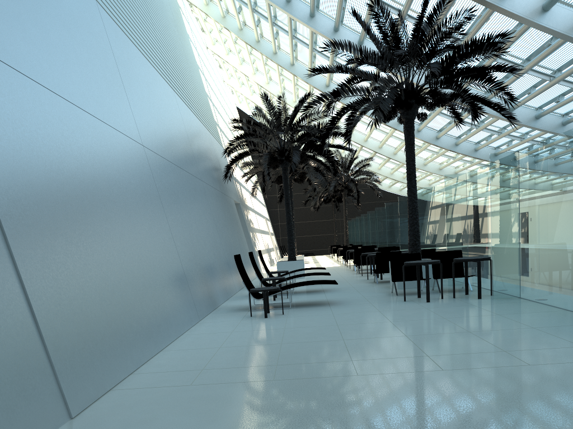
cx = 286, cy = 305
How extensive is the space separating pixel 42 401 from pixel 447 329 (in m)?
4.98

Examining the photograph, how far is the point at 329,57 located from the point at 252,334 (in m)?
16.7

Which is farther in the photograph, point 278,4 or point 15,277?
point 278,4

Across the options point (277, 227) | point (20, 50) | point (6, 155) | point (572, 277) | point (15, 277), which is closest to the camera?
point (15, 277)

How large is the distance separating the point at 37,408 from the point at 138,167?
531 cm

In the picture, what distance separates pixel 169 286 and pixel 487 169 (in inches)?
276

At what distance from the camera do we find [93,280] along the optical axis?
5171 millimetres

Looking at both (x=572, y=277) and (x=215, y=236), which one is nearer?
(x=572, y=277)

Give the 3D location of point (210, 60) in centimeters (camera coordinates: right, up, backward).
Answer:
(-447, 1447, -2876)

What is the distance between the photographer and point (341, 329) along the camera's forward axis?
7199 millimetres

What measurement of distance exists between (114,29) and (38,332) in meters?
7.45

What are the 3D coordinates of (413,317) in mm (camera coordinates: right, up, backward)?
(2025, -198, -7761)

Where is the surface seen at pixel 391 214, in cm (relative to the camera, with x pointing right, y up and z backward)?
(431, 371, -2002)

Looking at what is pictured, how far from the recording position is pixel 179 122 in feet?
42.0

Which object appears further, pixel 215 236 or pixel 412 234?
pixel 215 236

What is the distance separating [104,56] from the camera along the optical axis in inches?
310

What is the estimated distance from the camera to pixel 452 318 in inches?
294

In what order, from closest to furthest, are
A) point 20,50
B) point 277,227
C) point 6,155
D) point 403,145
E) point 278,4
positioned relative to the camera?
point 6,155 → point 20,50 → point 278,4 → point 403,145 → point 277,227

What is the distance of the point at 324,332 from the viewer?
7.03 metres

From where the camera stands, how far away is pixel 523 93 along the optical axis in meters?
16.2

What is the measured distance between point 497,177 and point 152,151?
6344 mm

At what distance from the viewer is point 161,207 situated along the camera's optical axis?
8.69 metres

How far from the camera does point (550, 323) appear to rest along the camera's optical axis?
6559mm
